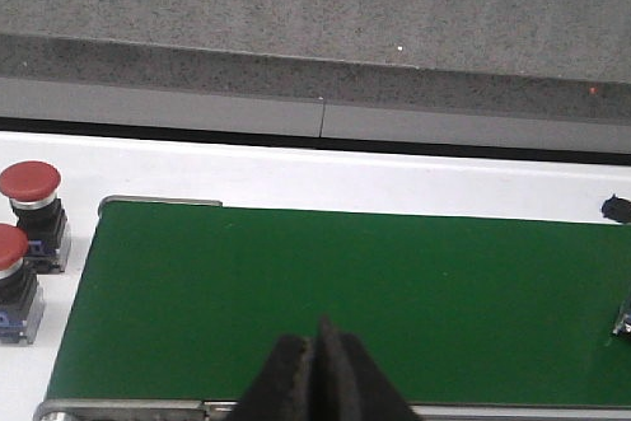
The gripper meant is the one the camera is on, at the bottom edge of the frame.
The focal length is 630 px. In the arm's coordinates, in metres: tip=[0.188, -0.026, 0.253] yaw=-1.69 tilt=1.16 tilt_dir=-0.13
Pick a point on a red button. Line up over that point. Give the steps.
Red button: at (26, 182)
Where the gripper would land: below the image
Error right in the image ≈ -0.177 m
Error up in the image ≈ 0.258 m
Image right, in the arm's axes = (cos(yaw), sin(yaw)) = (cos(-1.69), sin(-1.69)) = (-0.119, -0.993)
Image up, in the arm's axes = (-sin(yaw), cos(yaw)) = (0.993, -0.119)
Move = error right × image right + error up × image up = -0.177 × (-0.119, -0.993) + 0.258 × (0.993, -0.119) = (0.277, 0.145) m
Target = tip + move = (0.188, -0.026) + (0.277, 0.145) = (0.465, 0.119) m
Distance to move = √(0.277² + 0.145²) = 0.313 m
Lined up to begin with (within 0.02 m)? 0.313 ≥ 0.02, so no
